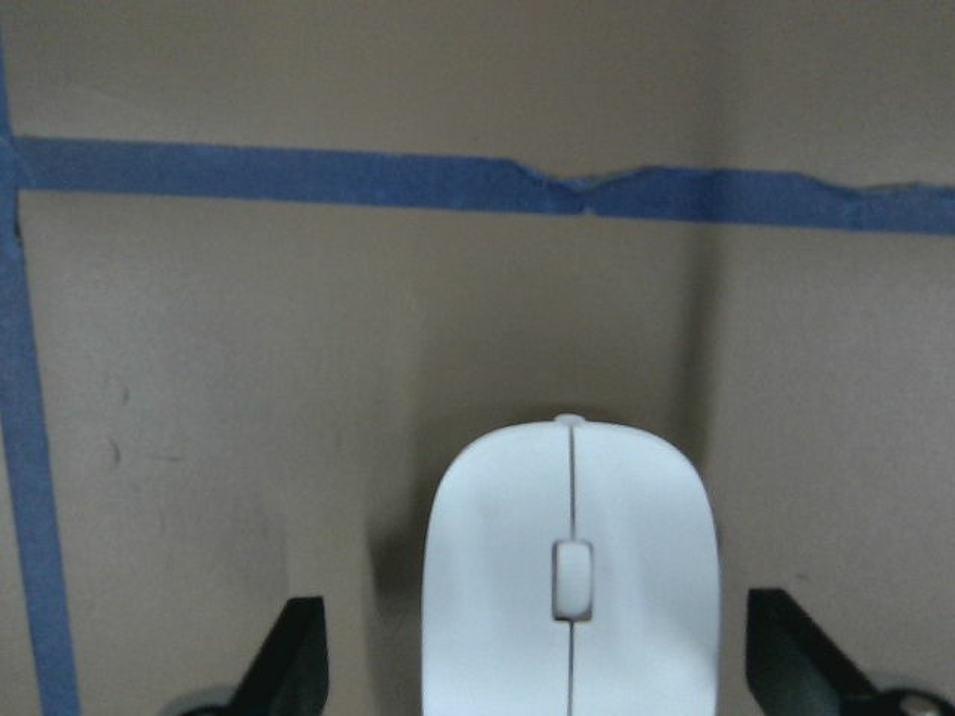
Gripper-to-white mouse at (572, 597) alignment offset, please.
Move 5 millimeters to the right and 16 millimeters up to align with the white mouse at (572, 597).
